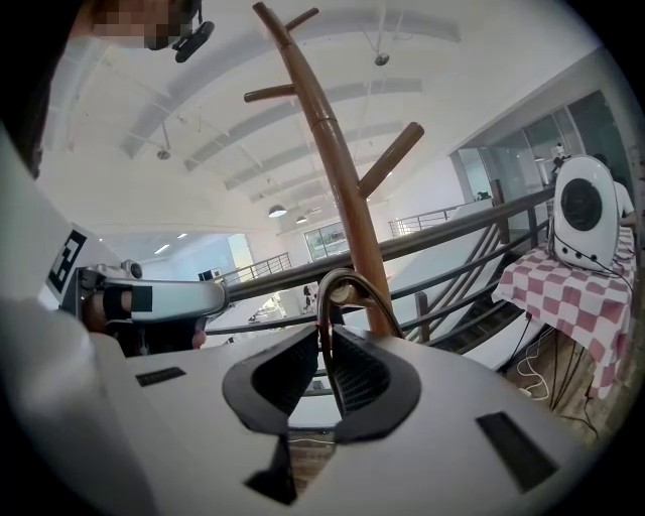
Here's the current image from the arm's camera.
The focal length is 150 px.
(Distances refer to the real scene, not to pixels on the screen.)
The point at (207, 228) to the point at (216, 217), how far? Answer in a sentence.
Measured in 3D, the distance from the point at (207, 228) to the point at (216, 217) is 0.4 m.

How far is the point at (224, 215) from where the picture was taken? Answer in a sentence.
The point at (224, 215) appears at a camera distance of 4.0 m.

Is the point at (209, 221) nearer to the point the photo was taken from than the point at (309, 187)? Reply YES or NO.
YES

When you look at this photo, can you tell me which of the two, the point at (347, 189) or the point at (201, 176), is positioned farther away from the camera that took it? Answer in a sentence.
Between the point at (347, 189) and the point at (201, 176), the more distant from the lens is the point at (201, 176).

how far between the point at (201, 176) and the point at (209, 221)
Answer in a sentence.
The point at (201, 176) and the point at (209, 221) sit about 1.2 m from each other.

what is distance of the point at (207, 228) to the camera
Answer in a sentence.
The point at (207, 228) is at a depth of 3.5 m.

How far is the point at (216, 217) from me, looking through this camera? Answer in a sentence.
Relative to the camera, the point at (216, 217) sits at a depth of 3.8 m.

